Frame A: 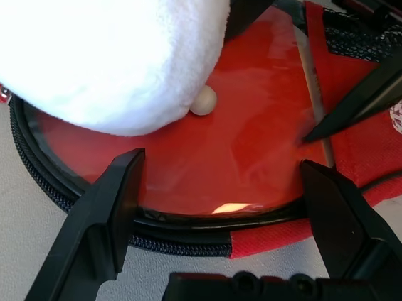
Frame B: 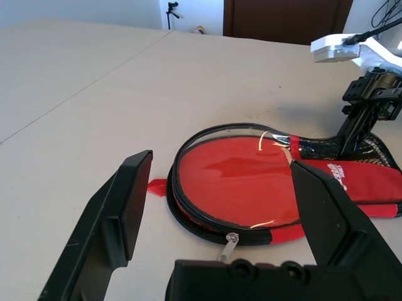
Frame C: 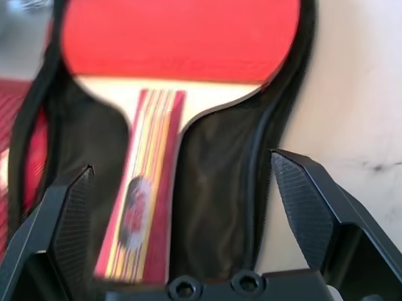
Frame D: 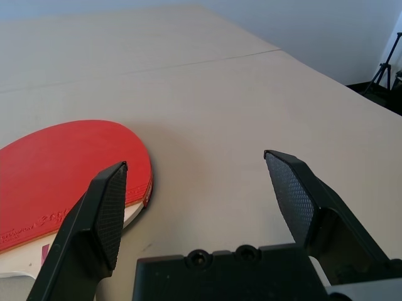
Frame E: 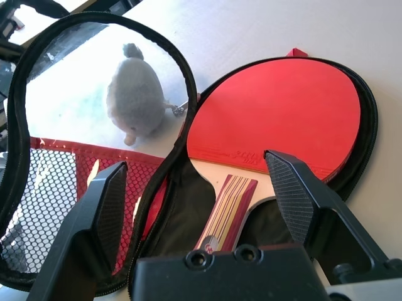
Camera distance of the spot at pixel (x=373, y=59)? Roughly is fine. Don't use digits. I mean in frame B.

Eleven inches.

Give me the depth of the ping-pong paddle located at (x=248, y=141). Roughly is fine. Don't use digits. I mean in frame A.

Six inches.

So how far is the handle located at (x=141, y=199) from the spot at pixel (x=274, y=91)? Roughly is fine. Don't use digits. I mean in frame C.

Four inches.

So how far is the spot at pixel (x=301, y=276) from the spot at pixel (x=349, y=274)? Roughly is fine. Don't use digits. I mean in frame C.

One inch.

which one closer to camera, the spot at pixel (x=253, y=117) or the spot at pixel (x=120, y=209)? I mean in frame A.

The spot at pixel (x=120, y=209).

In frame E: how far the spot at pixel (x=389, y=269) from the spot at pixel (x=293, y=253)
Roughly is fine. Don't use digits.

One inch.

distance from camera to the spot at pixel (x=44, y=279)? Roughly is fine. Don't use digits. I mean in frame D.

Three inches.

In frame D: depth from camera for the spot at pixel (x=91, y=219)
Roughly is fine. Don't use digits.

Three inches.

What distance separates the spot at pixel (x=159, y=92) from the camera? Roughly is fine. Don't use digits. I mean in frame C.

Seven inches.

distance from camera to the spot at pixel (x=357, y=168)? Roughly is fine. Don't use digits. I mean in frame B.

Eleven inches.

